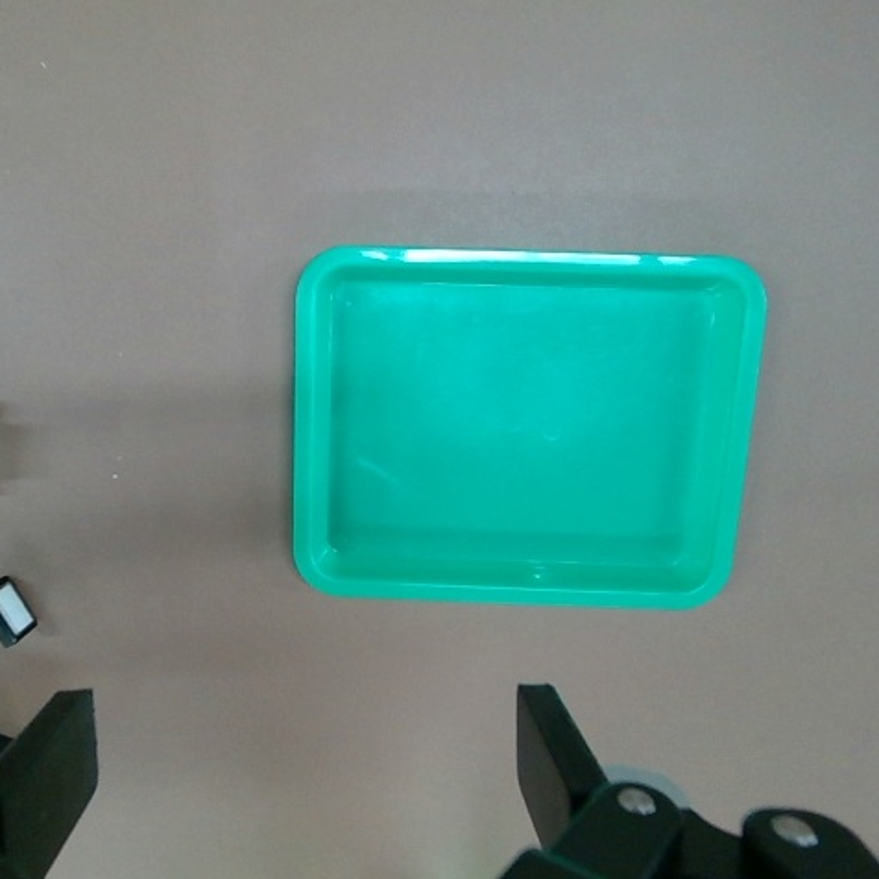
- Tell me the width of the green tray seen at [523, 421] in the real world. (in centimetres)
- ~33.3cm
